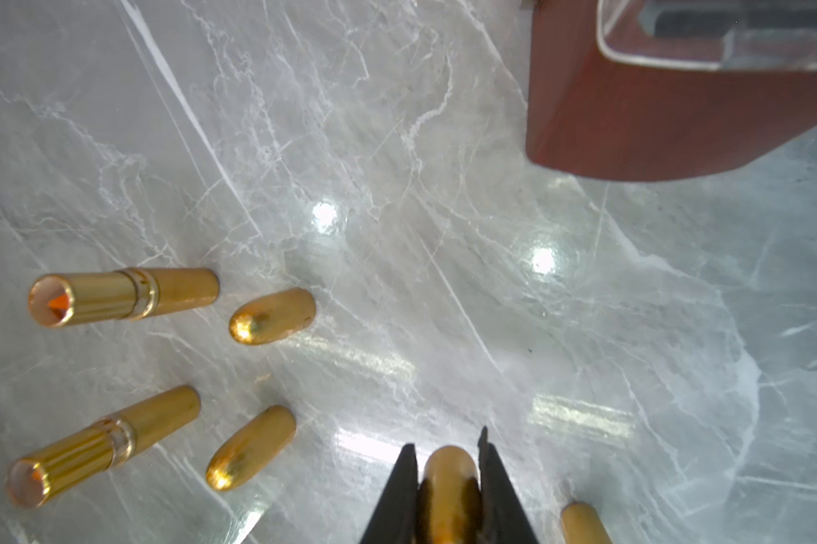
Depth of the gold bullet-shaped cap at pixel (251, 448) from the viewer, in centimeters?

13.4 centimeters.

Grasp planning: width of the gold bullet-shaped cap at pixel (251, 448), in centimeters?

1.8 centimeters.

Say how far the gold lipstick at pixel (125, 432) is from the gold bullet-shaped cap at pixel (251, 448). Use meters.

0.048 meters.

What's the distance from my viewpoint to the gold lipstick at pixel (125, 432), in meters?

0.130 meters.

